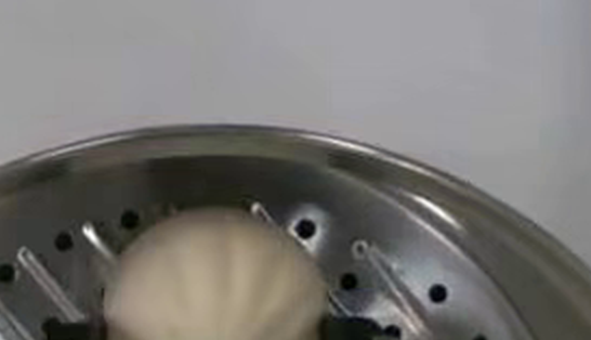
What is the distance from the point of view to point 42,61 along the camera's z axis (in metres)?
0.382

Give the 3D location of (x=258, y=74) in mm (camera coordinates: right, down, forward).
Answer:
(-22, -54, 407)

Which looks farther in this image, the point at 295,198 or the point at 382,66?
the point at 382,66

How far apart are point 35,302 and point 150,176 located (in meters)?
0.060

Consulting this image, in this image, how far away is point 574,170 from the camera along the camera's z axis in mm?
447

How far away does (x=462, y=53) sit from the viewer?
0.431 m

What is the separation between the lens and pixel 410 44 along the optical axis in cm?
42.5

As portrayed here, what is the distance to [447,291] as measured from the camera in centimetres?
26.7

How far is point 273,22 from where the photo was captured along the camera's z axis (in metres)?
0.408

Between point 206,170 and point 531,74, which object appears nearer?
point 206,170

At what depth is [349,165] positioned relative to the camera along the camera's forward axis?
0.193 metres

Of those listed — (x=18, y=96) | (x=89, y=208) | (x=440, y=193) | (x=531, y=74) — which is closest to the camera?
(x=440, y=193)

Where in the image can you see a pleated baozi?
[213,289]

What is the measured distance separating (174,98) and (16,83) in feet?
0.290

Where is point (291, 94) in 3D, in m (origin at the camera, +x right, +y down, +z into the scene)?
(-0.004, -0.043, 0.412)

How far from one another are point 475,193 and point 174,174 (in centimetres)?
10.1

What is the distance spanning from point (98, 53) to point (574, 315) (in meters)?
0.277

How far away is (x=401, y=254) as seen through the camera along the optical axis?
263 millimetres
